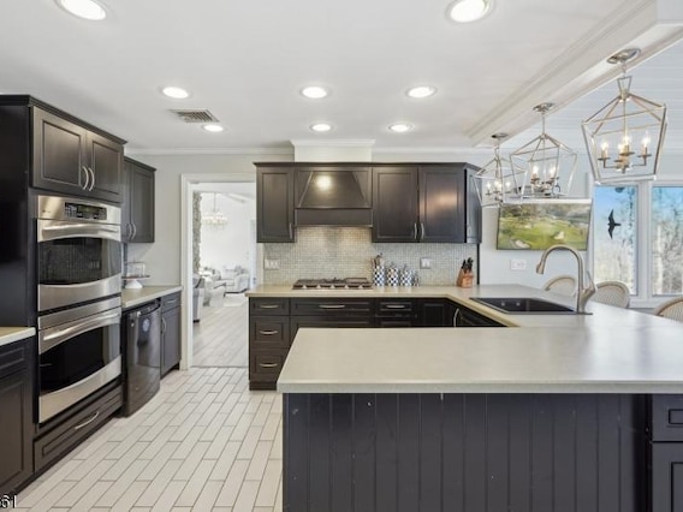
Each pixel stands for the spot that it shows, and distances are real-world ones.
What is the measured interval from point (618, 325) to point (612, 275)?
111 inches

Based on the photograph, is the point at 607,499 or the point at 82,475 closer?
the point at 607,499

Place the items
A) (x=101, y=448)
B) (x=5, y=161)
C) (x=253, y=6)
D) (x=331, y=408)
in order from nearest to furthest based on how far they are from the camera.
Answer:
(x=331, y=408) < (x=253, y=6) < (x=5, y=161) < (x=101, y=448)

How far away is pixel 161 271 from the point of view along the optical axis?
14.4 ft

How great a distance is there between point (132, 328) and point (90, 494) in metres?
1.34

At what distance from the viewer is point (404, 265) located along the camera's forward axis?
4378 mm

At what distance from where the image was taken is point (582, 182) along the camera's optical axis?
14.1ft

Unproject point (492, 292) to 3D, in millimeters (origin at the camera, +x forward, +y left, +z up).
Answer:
(3631, -1438, -351)

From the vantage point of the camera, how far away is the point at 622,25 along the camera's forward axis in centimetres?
181

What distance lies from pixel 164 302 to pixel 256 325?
103 cm

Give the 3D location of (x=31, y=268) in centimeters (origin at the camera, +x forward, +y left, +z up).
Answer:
(216, 178, -7)

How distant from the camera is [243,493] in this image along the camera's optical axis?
2.17m

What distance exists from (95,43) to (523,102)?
279 centimetres

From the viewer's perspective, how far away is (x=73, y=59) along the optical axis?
2.27m

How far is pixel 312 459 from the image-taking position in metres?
1.32

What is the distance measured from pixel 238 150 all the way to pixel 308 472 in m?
3.78

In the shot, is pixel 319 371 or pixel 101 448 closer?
pixel 319 371

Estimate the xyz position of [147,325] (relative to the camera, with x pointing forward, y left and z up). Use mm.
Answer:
(3438, 1769, -630)

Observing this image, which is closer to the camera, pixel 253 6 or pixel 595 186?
pixel 253 6

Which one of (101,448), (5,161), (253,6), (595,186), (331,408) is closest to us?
(331,408)

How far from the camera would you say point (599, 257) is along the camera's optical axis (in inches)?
175

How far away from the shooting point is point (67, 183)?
244 centimetres

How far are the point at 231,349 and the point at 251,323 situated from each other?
5.61ft
